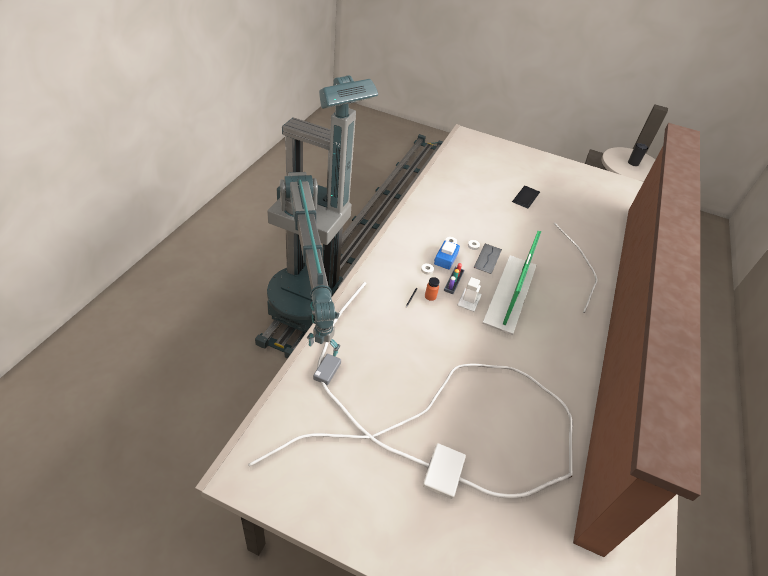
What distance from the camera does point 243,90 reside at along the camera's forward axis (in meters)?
4.063

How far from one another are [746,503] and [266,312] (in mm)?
2908

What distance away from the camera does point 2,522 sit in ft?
7.943

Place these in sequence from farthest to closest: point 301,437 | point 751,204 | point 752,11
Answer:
point 751,204, point 752,11, point 301,437

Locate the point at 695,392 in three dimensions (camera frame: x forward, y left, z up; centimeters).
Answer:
(167.5, -96.5, -32.4)

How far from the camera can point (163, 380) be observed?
301.7 cm

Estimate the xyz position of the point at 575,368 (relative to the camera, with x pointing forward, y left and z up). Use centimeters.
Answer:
(243.8, -86.4, -36.3)

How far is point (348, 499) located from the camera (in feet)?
6.273

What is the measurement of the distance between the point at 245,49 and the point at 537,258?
2.594 m

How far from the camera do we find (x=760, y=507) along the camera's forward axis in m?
2.754

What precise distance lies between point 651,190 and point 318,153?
9.346 feet

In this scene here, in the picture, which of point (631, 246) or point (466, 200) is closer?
point (631, 246)

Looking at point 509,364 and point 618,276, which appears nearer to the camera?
point 509,364

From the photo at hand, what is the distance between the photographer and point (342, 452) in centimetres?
203.4

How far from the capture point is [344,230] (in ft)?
13.417

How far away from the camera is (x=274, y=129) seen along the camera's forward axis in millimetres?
4701

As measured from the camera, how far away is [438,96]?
16.746ft

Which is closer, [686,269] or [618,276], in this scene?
[686,269]

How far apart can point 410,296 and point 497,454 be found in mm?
872

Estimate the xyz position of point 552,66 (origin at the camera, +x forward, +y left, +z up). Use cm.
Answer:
(453.4, -141.3, 185.8)

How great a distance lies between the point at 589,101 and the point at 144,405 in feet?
13.511

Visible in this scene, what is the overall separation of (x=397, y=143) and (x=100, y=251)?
2797 millimetres

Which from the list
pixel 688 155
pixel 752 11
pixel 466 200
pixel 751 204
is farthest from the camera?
pixel 751 204
